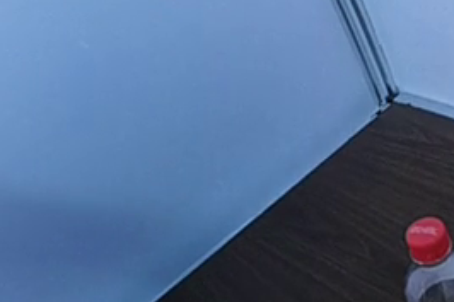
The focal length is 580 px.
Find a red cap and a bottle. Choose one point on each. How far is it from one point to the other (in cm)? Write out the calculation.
Red cap: at (425, 238), depth: about 39.7 cm
Bottle: at (444, 290), depth: about 41.4 cm
Offset in the image plane: about 4.6 cm
Depth offset = 41.4 - 39.7 = 1.7 cm
Distance = sqrt(offset in the image plane^2 + depth offset^2) = sqrt(4.6^2 + 1.7^2) = 4.9 cm
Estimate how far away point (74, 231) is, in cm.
71.9
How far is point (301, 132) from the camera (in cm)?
84.5
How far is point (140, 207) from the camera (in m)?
0.757
